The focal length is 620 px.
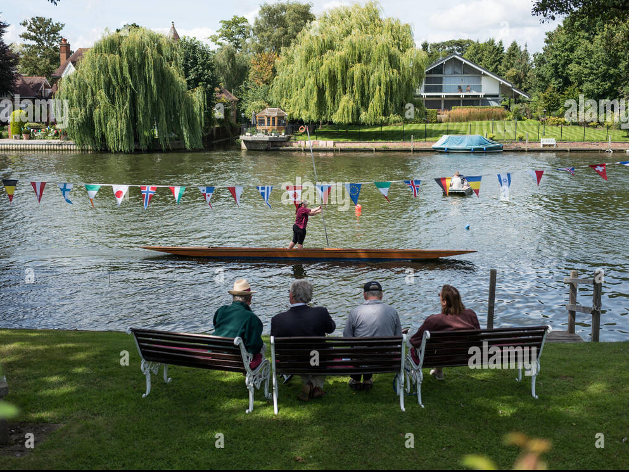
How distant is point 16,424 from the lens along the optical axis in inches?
240

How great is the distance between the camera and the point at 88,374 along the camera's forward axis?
7693mm

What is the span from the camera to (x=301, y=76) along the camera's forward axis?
55783 mm

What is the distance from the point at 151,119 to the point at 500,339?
45023 millimetres

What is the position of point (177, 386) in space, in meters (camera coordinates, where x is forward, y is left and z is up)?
(7.28, 1.61, -1.76)

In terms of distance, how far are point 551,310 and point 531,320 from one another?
3.15 ft

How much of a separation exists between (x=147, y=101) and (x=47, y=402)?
43.1m

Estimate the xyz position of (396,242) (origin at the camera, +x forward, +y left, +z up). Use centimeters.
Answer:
(2077, -275, -23)

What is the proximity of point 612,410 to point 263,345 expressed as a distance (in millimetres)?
3816

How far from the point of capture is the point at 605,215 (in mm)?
25516

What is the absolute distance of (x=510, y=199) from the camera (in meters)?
30.0

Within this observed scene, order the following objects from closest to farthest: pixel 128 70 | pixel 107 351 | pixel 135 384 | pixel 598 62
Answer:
1. pixel 135 384
2. pixel 107 351
3. pixel 128 70
4. pixel 598 62

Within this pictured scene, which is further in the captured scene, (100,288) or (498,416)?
(100,288)

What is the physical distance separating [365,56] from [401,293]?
42.9m

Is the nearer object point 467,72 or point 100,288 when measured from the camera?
point 100,288

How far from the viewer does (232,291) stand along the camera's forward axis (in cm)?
720

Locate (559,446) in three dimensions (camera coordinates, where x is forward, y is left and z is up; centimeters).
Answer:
(576, -228, -195)

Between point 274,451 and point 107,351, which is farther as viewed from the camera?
point 107,351

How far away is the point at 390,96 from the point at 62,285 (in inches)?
1693

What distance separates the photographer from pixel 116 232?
74.0ft

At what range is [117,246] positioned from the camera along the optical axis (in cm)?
2022

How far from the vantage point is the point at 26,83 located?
77183 millimetres

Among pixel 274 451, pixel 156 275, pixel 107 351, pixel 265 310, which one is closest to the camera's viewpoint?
pixel 274 451
